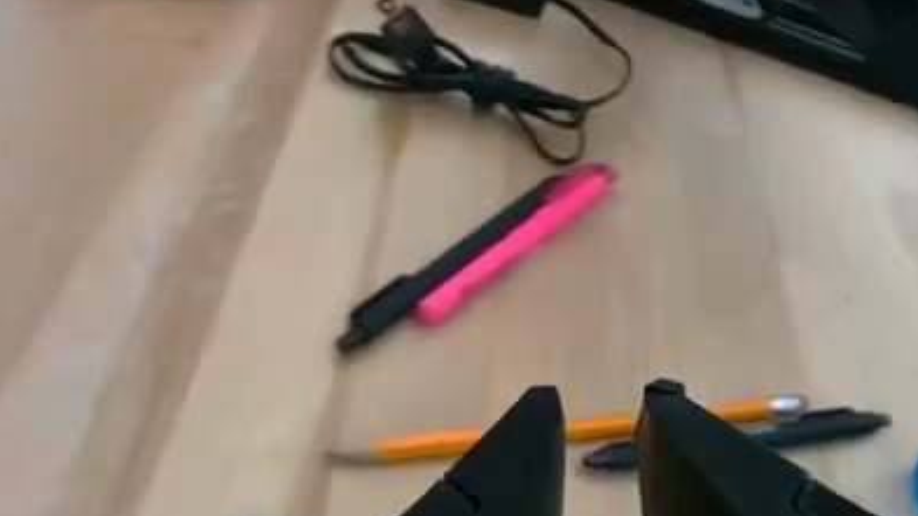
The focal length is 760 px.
Prompt: To put the orange pencil at (433,444) on the opposite side of the pink pen at (582,187) in the camera's view, should it be moved left or right?
Response: right

Prompt: Asked which side of the pink pen at (582,187) the orange pencil at (433,444) is on, which answer would be the truth, right or left?
Response: left

